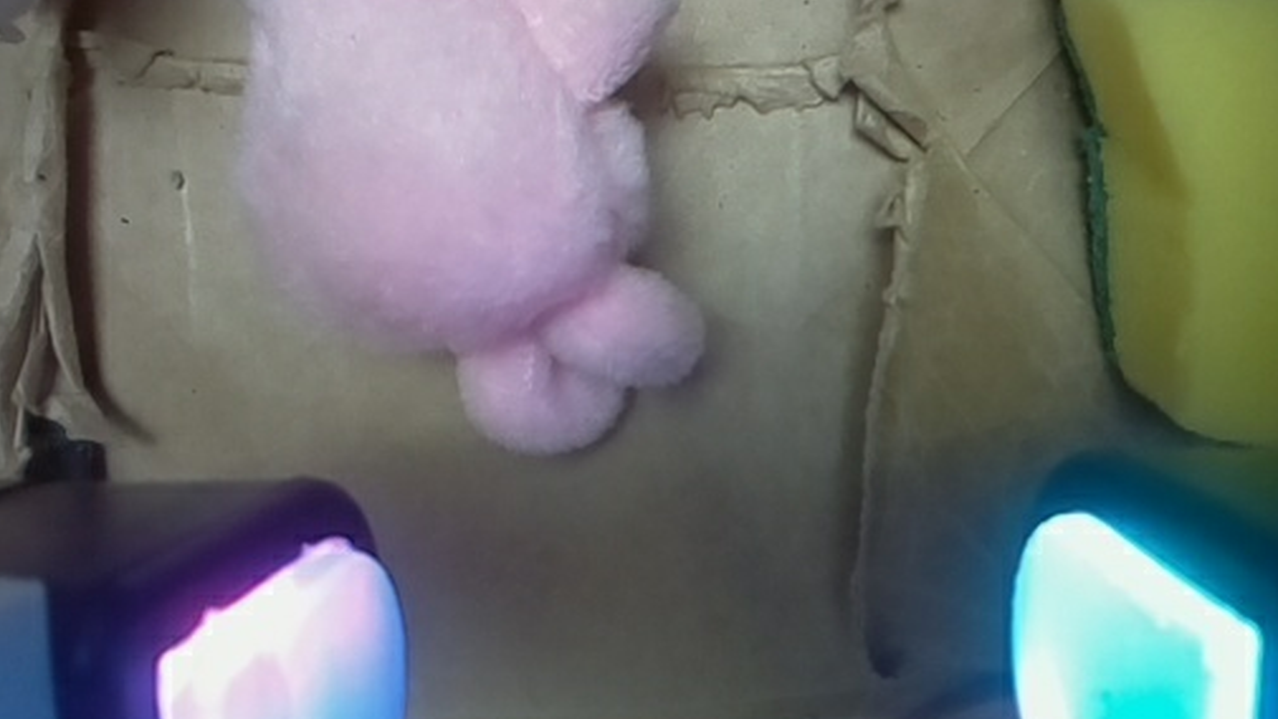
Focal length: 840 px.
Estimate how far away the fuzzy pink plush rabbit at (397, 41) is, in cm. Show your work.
Real span ≈ 4.0 cm
Endpoints: (252, 52), (663, 22)
Span in pixels = √((663 - 252)² + (52 - 22)²) = 412 px
Distance from the camera = focal length · real span / span in pixels = 840 · 4.0 / 412 = 8.2 cm
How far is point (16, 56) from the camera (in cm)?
10.4
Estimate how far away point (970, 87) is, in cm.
11.3
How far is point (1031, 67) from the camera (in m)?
0.11
